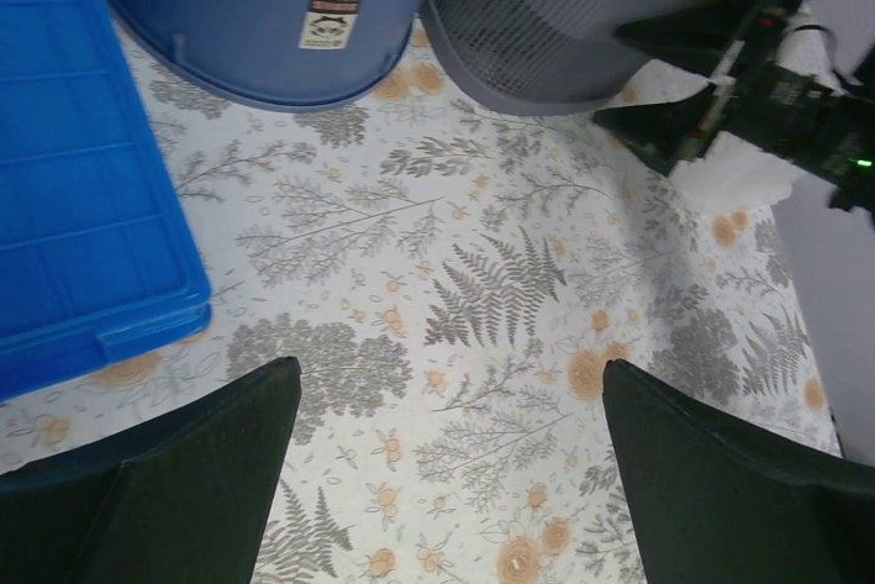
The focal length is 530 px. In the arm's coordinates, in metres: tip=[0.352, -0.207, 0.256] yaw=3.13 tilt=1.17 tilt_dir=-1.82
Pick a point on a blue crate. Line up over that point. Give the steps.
Blue crate: pixel (70, 280)
Where the gripper would land: (284, 404)
Gap right in the image ≈ -0.117 m
Gap up in the image ≈ 0.051 m
Image right, in the arm's axes = (cos(yaw), sin(yaw)) = (cos(3.13), sin(3.13)) = (-1.000, 0.012)
Image up, in the arm's axes = (-sin(yaw), cos(yaw)) = (-0.012, -1.000)
Move = gap right × image right + gap up × image up = -0.117 × (-1.000, 0.012) + 0.051 × (-0.012, -1.000) = (0.116, -0.052) m
New position = tip + move = (0.352, -0.207) + (0.116, -0.052) = (0.468, -0.259) m
Length of the move = √(0.116² + (-0.052)²) = 0.127 m
Lined up before moving (within 0.02 m)? 0.127 ≥ 0.02, so no
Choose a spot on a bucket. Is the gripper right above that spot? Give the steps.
Bucket: pixel (293, 56)
Where the gripper would land: (284, 404)
Gap right in the image ≈ -0.024 m
Gap up in the image ≈ 0.220 m
Image right, in the arm's axes = (cos(yaw), sin(yaw)) = (cos(3.13), sin(3.13)) = (-1.000, 0.012)
Image up, in the arm's axes = (-sin(yaw), cos(yaw)) = (-0.012, -1.000)
Move = gap right × image right + gap up × image up = -0.024 × (-1.000, 0.012) + 0.220 × (-0.012, -1.000) = (0.021, -0.220) m
New position = tip + move = (0.352, -0.207) + (0.021, -0.220) = (0.373, -0.427) m
Length of the move = √(0.021² + (-0.220)²) = 0.221 m
Lined up (within 0.02 m)? 0.221 ≥ 0.02, so no
